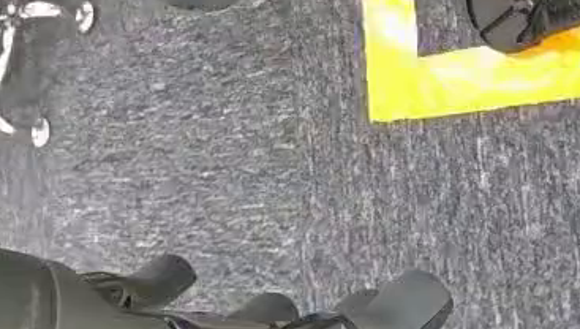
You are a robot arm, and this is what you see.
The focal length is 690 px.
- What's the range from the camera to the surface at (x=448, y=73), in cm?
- 64.1 cm
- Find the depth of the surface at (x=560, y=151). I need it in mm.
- 576 mm
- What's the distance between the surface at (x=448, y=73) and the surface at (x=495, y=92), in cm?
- 5.0 cm
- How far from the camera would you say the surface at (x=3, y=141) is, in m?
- 1.135 m
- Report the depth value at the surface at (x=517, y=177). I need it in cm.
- 59.7 cm
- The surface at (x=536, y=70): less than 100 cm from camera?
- yes
